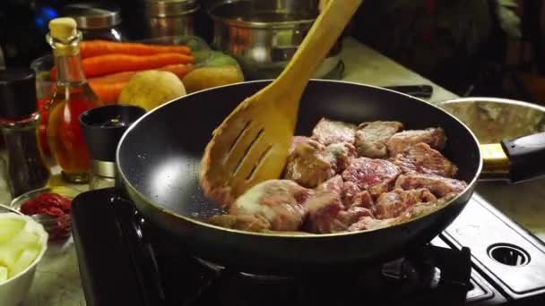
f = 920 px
the orange carrot at [126, 63]/the black frying pan at [186, 207] closer to camera: The black frying pan
the orange carrot at [126, 63] span: 164 millimeters
closer: the browning meat chunk at [275, 204] or the small bowl of spices at [48, 208]: The browning meat chunk
the glass oil bottle at [69, 102] overall length: 157 millimeters
lens-to-glass oil bottle at [69, 102] distance: 874 millimeters
